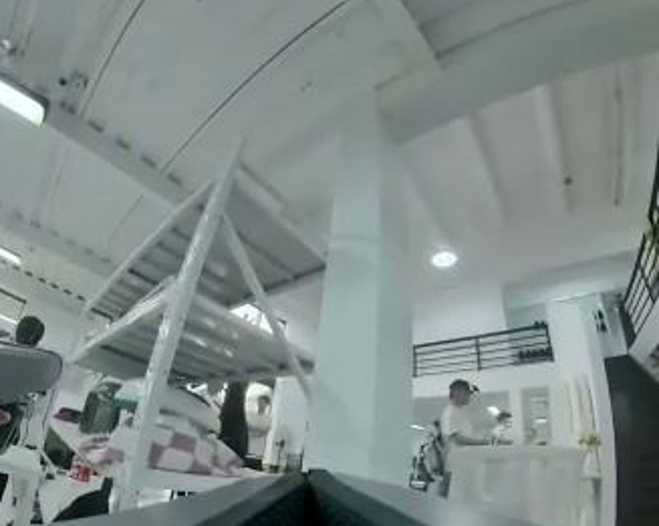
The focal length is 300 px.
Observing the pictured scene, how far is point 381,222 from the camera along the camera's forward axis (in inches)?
41.18

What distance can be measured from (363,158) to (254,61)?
2.808 ft

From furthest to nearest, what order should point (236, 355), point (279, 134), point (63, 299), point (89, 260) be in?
point (63, 299)
point (89, 260)
point (279, 134)
point (236, 355)

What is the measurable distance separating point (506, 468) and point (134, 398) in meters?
1.251

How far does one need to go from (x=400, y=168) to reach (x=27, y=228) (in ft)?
12.493

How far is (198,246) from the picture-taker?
70.0 centimetres

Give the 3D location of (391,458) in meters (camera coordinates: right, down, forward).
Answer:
(0.171, 0.498, 0.681)

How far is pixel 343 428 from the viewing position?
2.293 ft

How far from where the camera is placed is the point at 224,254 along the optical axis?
1.273 m

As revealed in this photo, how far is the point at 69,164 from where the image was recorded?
6.652ft

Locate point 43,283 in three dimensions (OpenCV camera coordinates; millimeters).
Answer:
(-4213, 110, 3456)

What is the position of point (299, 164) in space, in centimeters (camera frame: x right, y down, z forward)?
(-19.7, -67.1, 206.0)

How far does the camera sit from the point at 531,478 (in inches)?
27.29

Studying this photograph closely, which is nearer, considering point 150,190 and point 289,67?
point 289,67

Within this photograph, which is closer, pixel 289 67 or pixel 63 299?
pixel 289 67

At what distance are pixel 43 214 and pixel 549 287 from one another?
750.5 centimetres

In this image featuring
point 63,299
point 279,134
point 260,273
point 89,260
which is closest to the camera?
point 260,273

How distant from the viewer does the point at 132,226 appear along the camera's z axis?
8.760 feet

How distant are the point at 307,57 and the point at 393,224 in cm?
106.8

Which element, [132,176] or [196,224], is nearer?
[196,224]

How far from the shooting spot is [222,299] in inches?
62.40

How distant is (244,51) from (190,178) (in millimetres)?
1036

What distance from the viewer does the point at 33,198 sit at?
2.286 metres
